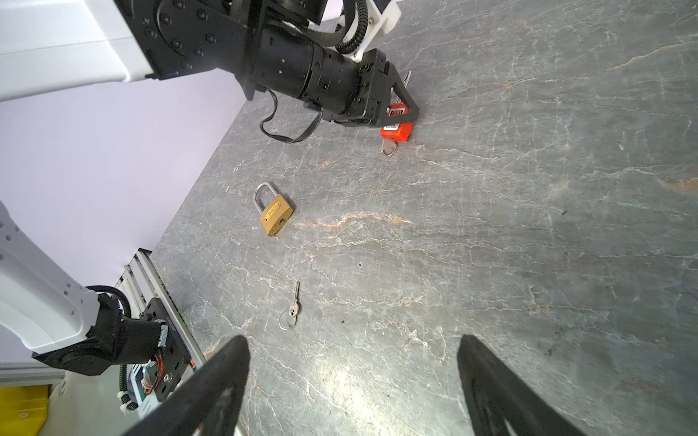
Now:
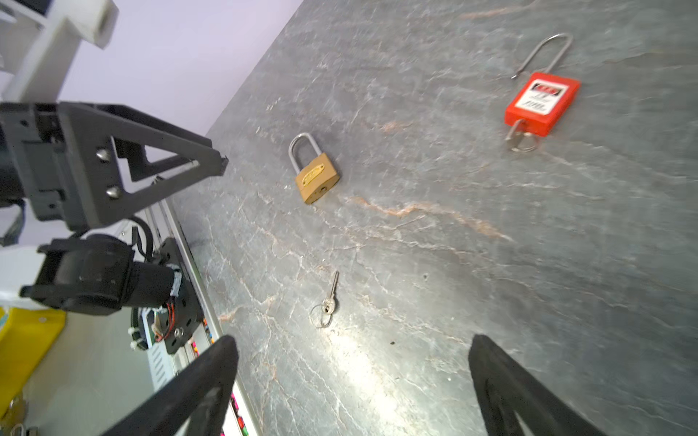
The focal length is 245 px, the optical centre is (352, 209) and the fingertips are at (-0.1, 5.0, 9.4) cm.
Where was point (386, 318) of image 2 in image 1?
[337, 305]
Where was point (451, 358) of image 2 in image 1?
[383, 317]
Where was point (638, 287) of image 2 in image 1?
[483, 230]
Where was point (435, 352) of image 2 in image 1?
[372, 317]
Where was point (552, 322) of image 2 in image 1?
[440, 269]
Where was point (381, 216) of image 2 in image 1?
[326, 230]
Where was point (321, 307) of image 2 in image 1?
[288, 313]
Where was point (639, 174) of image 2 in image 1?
[474, 161]
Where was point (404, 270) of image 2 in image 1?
[345, 264]
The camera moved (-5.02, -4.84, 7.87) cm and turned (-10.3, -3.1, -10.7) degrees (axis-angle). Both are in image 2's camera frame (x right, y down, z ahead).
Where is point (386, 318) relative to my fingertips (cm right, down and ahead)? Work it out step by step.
Match in image 1: (337, 305)
Lens distortion: small
Without the rotation = (337, 305) rotated by (10.3, 3.1, 10.7) degrees = (338, 254)
Parallax in y = 254 - 318 = -64 px
Pixels from centre = 254 - 209 = 45 px
Depth = (focal length * move down - pixels from centre * move ahead) / parallax = (245 * (-4.84) - 45 * 7.87) / (-64) = (-1185.8 - 354.15) / (-64) = -1539.95 / (-64) = 24.1 cm
Right of the camera ~ 3.4 cm
Down from the camera ~ 10.1 cm
From the fingertips = (right, down, depth) - fingertips = (3.4, 10.1, 24.1) - (-0.1, 5.0, 9.4) = (3.5, 5.1, 14.7) cm
Between the fingers? no
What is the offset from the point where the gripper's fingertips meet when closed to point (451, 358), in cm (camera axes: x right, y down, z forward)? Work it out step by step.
Match in image 1: (383, 317)
Lens distortion: small
Without the rotation = (383, 317) rotated by (10.3, 3.1, 10.7) degrees = (379, 273)
Parallax in y = 273 - 358 = -85 px
Pixels from centre = 273 - 209 = 64 px
Depth = (focal length * move down - pixels from centre * move ahead) / parallax = (245 * (-4.84) - 64 * 7.87) / (-85) = (-1185.8 - 503.68) / (-85) = -1689.48 / (-85) = 19.9 cm
Right of the camera ~ 8.0 cm
Down from the camera ~ 11.3 cm
From the fingertips = (right, down, depth) - fingertips = (8.0, 11.3, 19.9) - (-0.1, 5.0, 9.4) = (8.1, 6.3, 10.5) cm
Between the fingers? no
